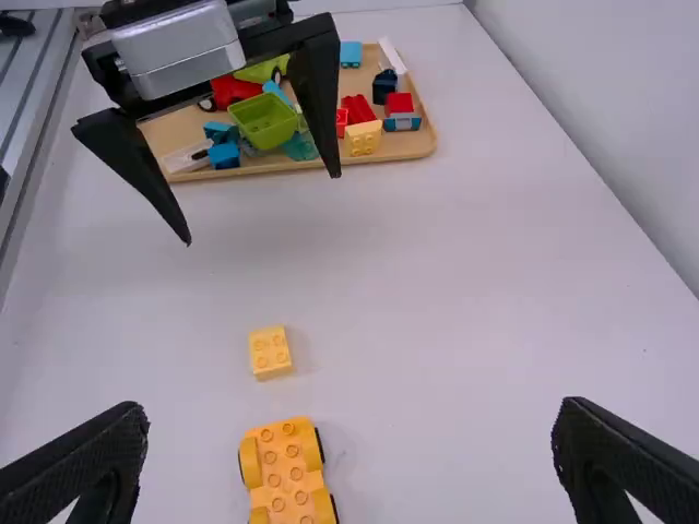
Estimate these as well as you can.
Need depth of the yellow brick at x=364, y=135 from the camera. 51.1 cm.
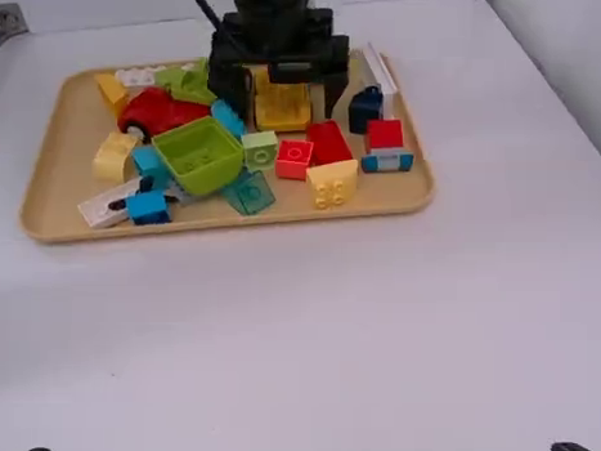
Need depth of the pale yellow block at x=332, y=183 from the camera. 44.3 cm.
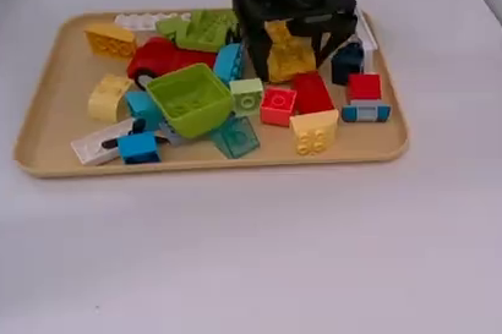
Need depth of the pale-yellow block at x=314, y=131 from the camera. 45.0 cm.
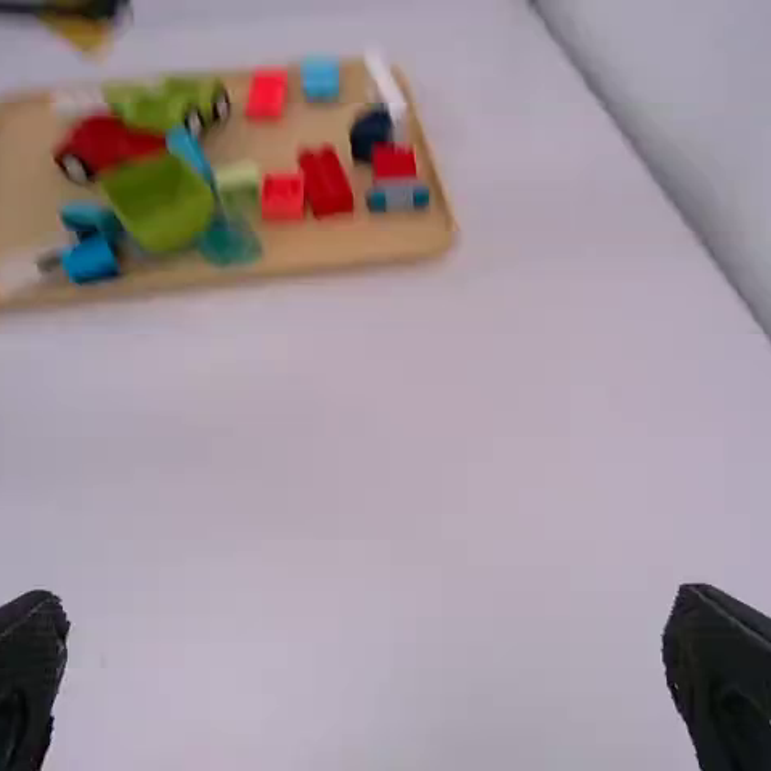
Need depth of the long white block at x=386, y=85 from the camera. 52.9 cm.
